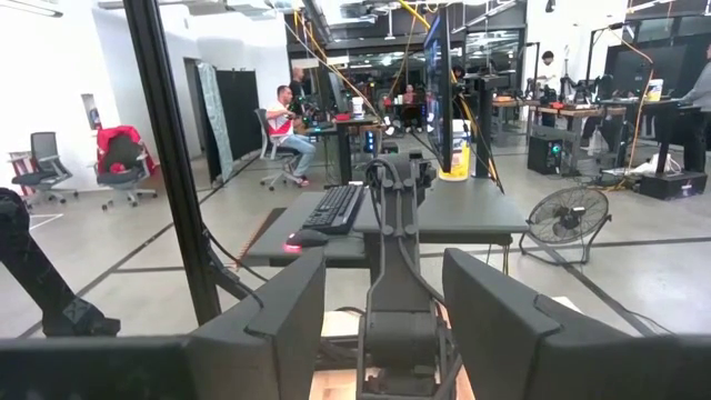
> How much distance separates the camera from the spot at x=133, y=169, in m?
4.90
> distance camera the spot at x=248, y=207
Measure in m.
4.32
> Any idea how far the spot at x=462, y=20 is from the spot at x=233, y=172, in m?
4.30
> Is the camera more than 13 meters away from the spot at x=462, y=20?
Nope
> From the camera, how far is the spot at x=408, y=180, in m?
0.41
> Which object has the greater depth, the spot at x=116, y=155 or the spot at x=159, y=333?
spot at x=116, y=155
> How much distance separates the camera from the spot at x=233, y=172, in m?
5.91
